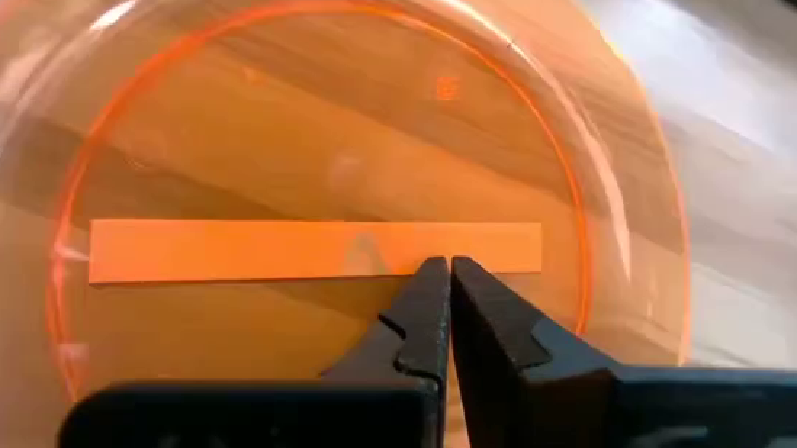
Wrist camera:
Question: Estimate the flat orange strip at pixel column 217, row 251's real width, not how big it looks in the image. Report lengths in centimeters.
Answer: Approx. 1.2 centimeters.

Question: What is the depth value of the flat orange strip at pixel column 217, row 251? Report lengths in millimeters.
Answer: Approx. 89 millimeters.

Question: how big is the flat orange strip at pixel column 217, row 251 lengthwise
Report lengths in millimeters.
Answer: Approx. 97 millimeters.

